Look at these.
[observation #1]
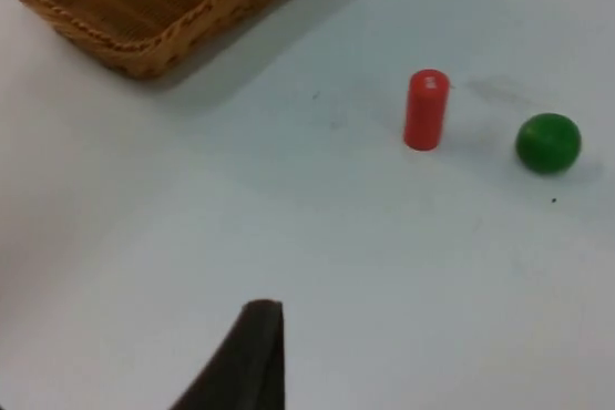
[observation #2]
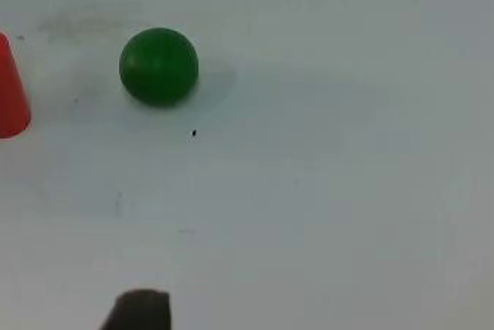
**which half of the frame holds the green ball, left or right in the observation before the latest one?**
Right

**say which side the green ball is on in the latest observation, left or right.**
Left

